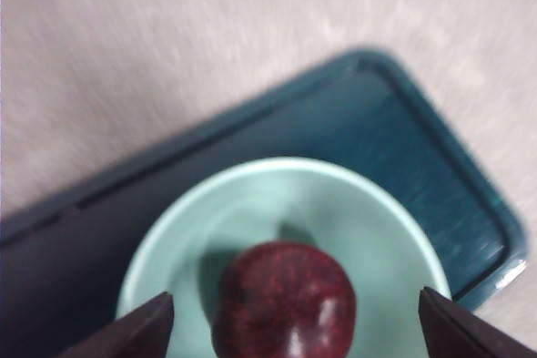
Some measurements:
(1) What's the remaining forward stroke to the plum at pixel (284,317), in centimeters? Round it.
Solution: 2 cm
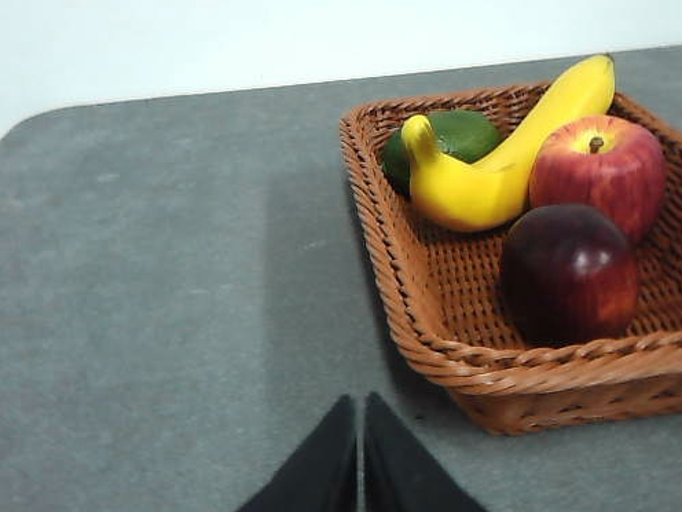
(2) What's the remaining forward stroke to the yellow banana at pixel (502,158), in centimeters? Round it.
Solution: 27 cm
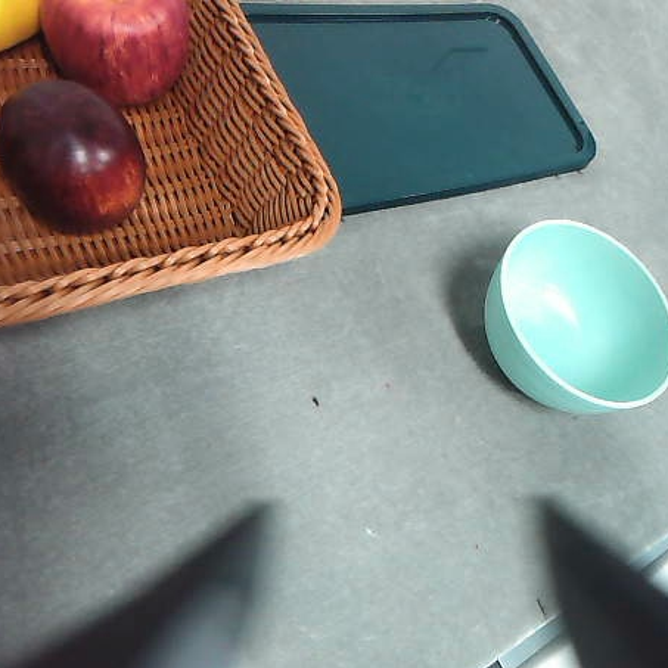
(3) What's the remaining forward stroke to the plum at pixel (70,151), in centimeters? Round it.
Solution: 19 cm
